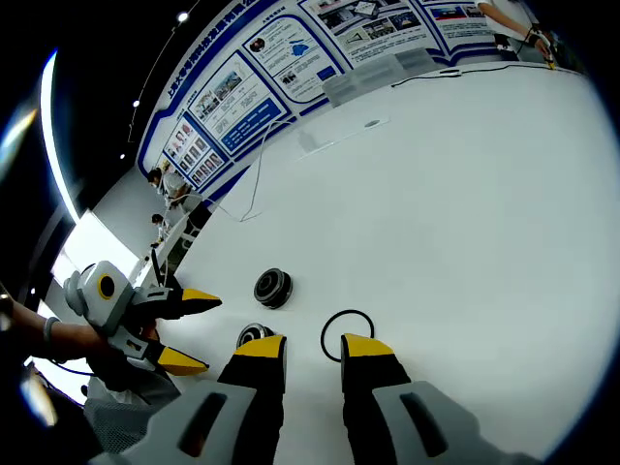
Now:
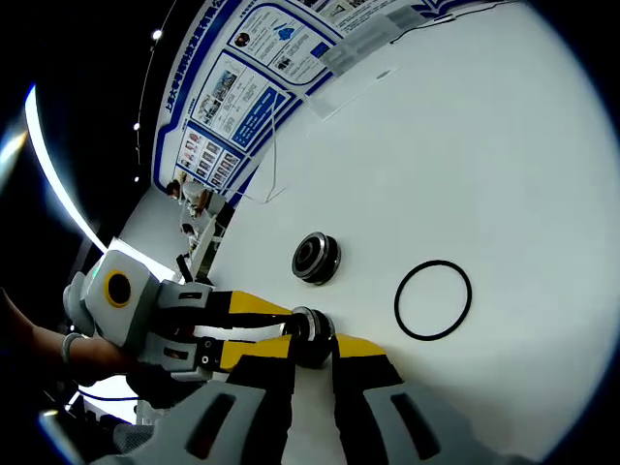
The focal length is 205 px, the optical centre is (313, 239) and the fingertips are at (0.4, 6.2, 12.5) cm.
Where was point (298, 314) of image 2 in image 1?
[253, 328]
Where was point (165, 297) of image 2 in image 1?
[137, 298]
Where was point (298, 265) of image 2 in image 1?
[259, 291]
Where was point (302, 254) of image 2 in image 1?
[263, 283]
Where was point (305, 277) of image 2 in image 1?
[263, 301]
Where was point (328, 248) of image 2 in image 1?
[283, 283]
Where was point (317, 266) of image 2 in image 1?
[273, 295]
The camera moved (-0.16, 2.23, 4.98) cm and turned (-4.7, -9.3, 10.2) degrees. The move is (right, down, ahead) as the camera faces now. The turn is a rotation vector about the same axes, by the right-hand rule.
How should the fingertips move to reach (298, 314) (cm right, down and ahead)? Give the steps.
Match in image 1: (253, 328)
Lens distortion: small
Without the rotation = (253, 328) rotated by (4.7, 9.3, -10.2) degrees = (303, 312)
Shift in x = 303 - 298 = 5 px, too small to triangulate
Depth ≈ 13.6 cm
Right of the camera ≈ -1.0 cm
Down from the camera ≈ 5.2 cm
Offset = (right, down, depth) - fingertips = (-1.0, 5.2, 13.6) - (0.4, 6.2, 12.5) = (-1.4, -1.0, 1.1) cm
Would closing now pinch that exact spot? maybe
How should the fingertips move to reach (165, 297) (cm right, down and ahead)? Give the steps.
Match in image 1: (137, 298)
Lens distortion: too large to triangulate
Depth ≈ 14.0 cm
Right of the camera ≈ -13.0 cm
Down from the camera ≈ 5.1 cm
Offset = (right, down, depth) - fingertips = (-13.0, 5.1, 14.0) - (0.4, 6.2, 12.5) = (-13.4, -1.1, 1.5) cm
Would closing now pinch that exact spot? no
